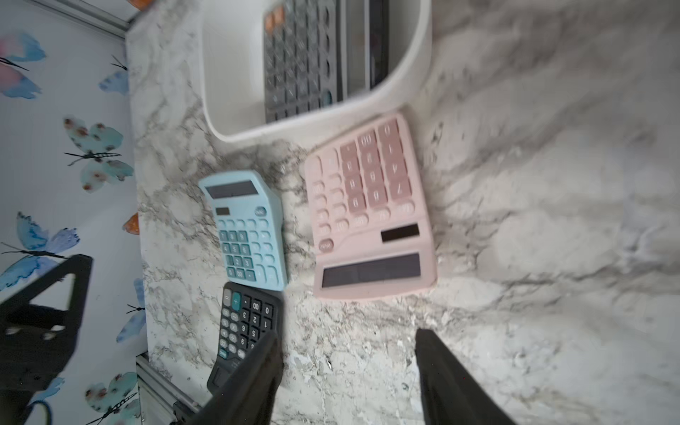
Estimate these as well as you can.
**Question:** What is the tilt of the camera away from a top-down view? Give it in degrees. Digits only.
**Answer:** 32

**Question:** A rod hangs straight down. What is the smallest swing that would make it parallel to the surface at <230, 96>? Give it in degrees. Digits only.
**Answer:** 13

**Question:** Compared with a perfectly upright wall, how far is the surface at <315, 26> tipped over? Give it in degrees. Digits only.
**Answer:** 84

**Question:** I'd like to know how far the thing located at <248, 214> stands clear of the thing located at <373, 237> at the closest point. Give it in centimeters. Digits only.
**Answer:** 4.8

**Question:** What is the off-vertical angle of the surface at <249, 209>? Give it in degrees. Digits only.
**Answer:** 78

